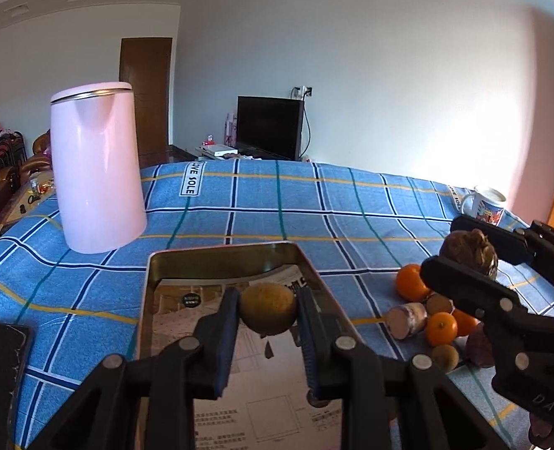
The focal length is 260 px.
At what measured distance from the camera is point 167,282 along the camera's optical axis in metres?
0.24

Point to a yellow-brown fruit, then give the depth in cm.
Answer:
(267, 307), 10.4 cm

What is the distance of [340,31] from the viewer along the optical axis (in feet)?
4.25

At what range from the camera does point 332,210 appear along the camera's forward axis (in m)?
0.44

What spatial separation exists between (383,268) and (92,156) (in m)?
0.39

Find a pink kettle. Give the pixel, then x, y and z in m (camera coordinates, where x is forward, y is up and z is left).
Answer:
(98, 167), at (0.244, 0.071, 0.212)

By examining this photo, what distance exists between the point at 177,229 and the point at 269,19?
2264mm

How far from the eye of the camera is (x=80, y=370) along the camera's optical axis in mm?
132

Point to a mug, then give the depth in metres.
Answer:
(485,203), 0.427 metres

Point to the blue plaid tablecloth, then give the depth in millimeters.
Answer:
(275, 204), 433 millimeters

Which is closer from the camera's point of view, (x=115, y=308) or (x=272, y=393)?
(x=272, y=393)

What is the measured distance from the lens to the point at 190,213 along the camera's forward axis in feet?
1.28

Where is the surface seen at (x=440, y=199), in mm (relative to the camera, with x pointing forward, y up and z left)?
(518, 64, -393)

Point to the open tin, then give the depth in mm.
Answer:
(233, 254), 251 mm

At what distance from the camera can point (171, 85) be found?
3612 mm

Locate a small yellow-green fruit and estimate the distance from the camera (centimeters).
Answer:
[444,358], 16.5 centimeters

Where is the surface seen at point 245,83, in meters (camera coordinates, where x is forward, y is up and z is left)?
(2.190, 1.378, 0.296)

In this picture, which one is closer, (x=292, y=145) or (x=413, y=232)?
(x=413, y=232)

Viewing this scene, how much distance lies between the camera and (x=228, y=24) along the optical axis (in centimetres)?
213.5

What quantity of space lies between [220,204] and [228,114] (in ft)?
7.30

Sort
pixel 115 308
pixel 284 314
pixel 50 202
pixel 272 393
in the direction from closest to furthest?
pixel 284 314, pixel 272 393, pixel 115 308, pixel 50 202

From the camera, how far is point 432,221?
1.554 ft

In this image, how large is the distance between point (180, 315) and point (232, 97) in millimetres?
2642
